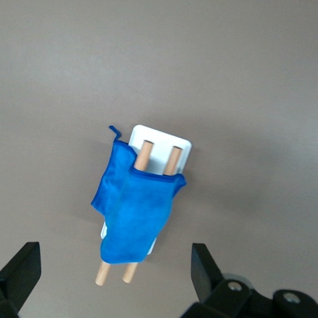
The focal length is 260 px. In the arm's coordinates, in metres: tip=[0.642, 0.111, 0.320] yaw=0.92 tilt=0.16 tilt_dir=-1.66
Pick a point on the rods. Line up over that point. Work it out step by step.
Rods: pixel (143, 155)
Going straight down, the gripper lands at: (143, 183)
Gap right in the picture: about 0.002 m
Gap up in the picture: about 0.039 m
Picture right, in the arm's axes = (cos(yaw), sin(yaw)) = (cos(0.92), sin(0.92)) = (0.606, 0.796)
Picture up, in the arm's axes = (-sin(yaw), cos(yaw)) = (-0.796, 0.606)
Move = gap right * picture right + gap up * picture up = 0.002 * (0.606, 0.796) + 0.039 * (-0.796, 0.606) = (-0.030, 0.025) m
Target = tip + move = (0.642, 0.111) + (-0.030, 0.025) = (0.612, 0.136) m
Length of the move = sqrt((-0.030)^2 + 0.025^2) = 0.039 m
Lined up to begin with (within 0.02 m)? 0.039 >= 0.02, so no
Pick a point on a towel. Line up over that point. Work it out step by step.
Towel: pixel (135, 211)
Going straight down, the gripper lands at: (143, 183)
Gap right in the picture: about -0.011 m
Gap up in the picture: about -0.043 m
Picture right, in the arm's axes = (cos(yaw), sin(yaw)) = (cos(0.92), sin(0.92)) = (0.606, 0.796)
Picture up, in the arm's axes = (-sin(yaw), cos(yaw)) = (-0.796, 0.606)
Move = gap right * picture right + gap up * picture up = -0.011 * (0.606, 0.796) + (-0.043) * (-0.796, 0.606) = (0.028, -0.035) m
Target = tip + move = (0.642, 0.111) + (0.028, -0.035) = (0.670, 0.076) m
Length of the move = sqrt(0.028^2 + (-0.035)^2) = 0.045 m
Lined up to begin with (within 0.02 m)? 0.045 >= 0.02, so no
